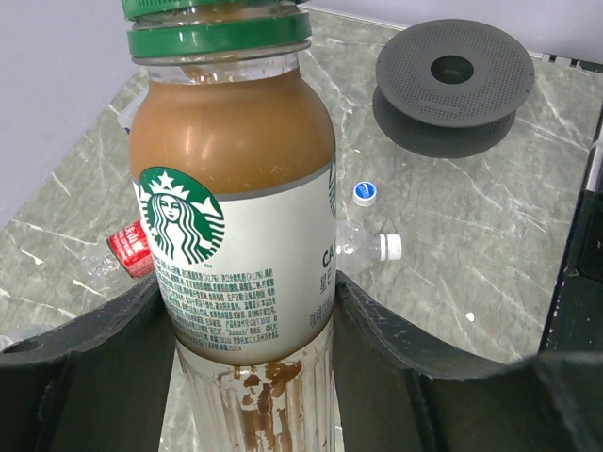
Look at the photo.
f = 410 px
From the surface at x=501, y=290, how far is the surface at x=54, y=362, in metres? Approx. 0.504 m.
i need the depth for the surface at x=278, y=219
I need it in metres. Approx. 0.089 m.
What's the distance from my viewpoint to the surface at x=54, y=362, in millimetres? Approx. 58 mm.
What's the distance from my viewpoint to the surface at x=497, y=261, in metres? Approx. 0.499 m.
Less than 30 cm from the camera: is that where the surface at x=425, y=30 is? No.
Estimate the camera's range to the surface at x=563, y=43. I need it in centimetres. Approx. 66.5 cm.
